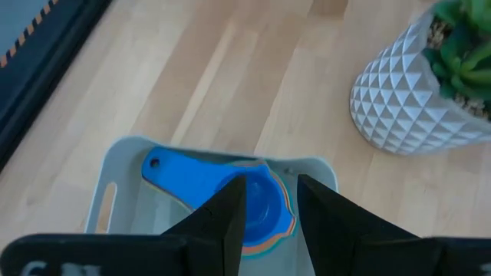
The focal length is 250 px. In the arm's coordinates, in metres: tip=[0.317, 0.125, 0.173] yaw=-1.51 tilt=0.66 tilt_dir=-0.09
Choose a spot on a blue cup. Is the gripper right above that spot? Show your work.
Blue cup: at (263, 203)
Spot straight below the gripper: (239, 203)
Offset right in the image: about 0.017 m
Offset up in the image: about -0.003 m
Image right, in the arm's axes = (cos(yaw), sin(yaw)) = (cos(-1.51), sin(-1.51)) = (0.061, -0.998)
Image up, in the arm's axes = (-sin(yaw), cos(yaw)) = (0.998, 0.061)
Move = offset right * image right + offset up * image up = 0.017 * (0.061, -0.998) + (-0.003) * (0.998, 0.061) = (-0.002, -0.017) m
New position = tip + move = (0.317, 0.125) + (-0.002, -0.017) = (0.315, 0.108) m
Distance to move = sqrt((-0.002)^2 + (-0.017)^2) = 0.017 m
Lined up (within 0.02 m)? 0.017 < 0.02, so yes
